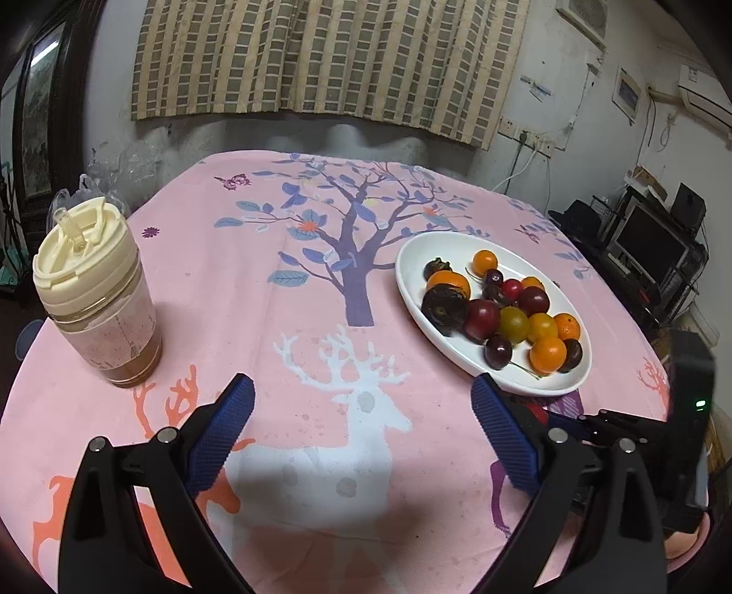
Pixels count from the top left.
> Who's farther from the camera here, the point at (161, 126) or the pink cloth near (319, 283)? Answer in a sentence.
For the point at (161, 126) versus the pink cloth near (319, 283), the deeper object is the point at (161, 126).
> Checking: how far is the point at (266, 139) from my camera right now? Roughly is fine. Answer in a sentence.
From the lens, the point at (266, 139) is about 90 centimeters away.
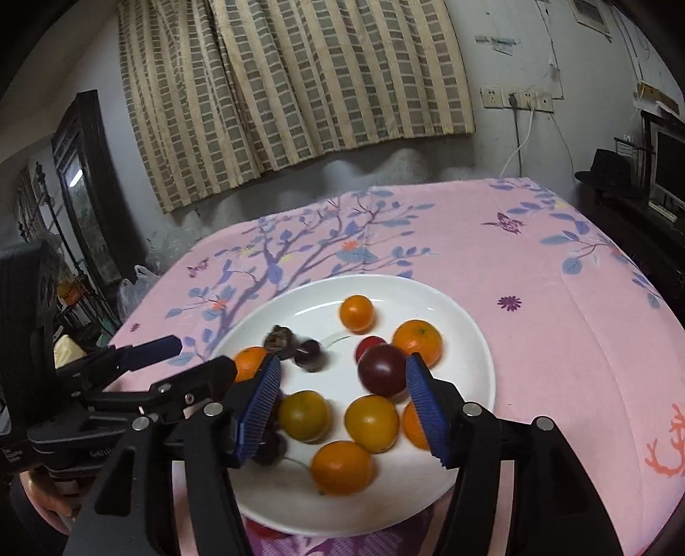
> Who's farther from the camera here, the dark cherry near (311, 354) or the dark red plum near (382, 369)? Answer in a sentence.
For the dark cherry near (311, 354) versus the dark red plum near (382, 369), the deeper object is the dark cherry.
> Checking: how far is the point at (266, 453) from my camera right now? Roughly is fine. Answer in a sentence.
From the lens, the point at (266, 453) is about 16 centimeters away.
